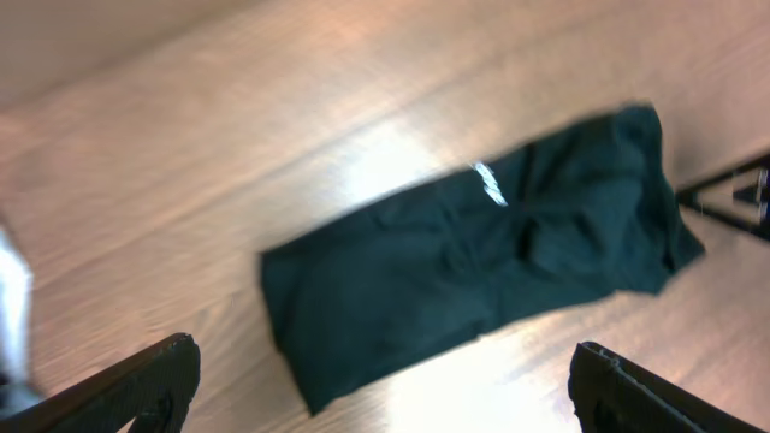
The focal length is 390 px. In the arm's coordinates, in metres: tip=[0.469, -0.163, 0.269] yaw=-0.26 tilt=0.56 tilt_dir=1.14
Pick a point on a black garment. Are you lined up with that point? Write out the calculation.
Black garment: pixel (442, 264)
Going straight down, the gripper lands at: (353, 279)
Error right in the picture ≈ 0.084 m
Error up in the picture ≈ 0.015 m
Picture right, in the arm's axes = (cos(yaw), sin(yaw)) = (cos(-0.26), sin(-0.26)) = (0.966, -0.257)
Picture up, in the arm's axes = (-sin(yaw), cos(yaw)) = (0.257, 0.966)
Move = error right × picture right + error up × picture up = 0.084 × (0.966, -0.257) + 0.015 × (0.257, 0.966) = (0.085, -0.007) m
Target = tip + move = (0.469, -0.163) + (0.085, -0.007) = (0.554, -0.170) m
Length of the move = √(0.085² + (-0.007)²) = 0.085 m
Lined up (within 0.02 m)? 0.085 ≥ 0.02, so no
